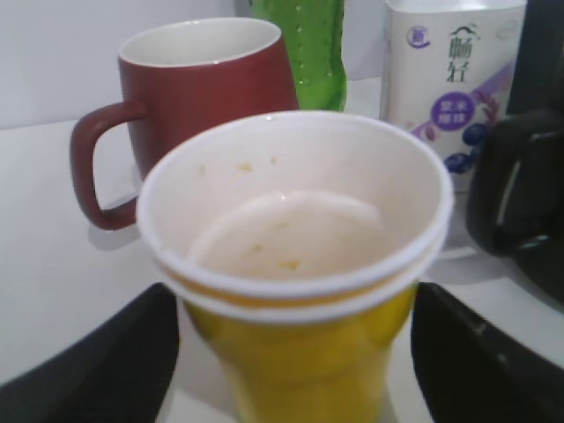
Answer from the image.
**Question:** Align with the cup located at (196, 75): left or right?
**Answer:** Left, as far as I can tell.

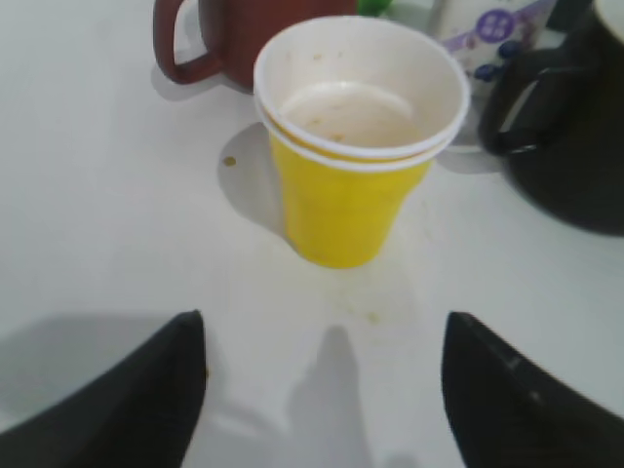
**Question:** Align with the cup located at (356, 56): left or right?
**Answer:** Right, as far as I can tell.

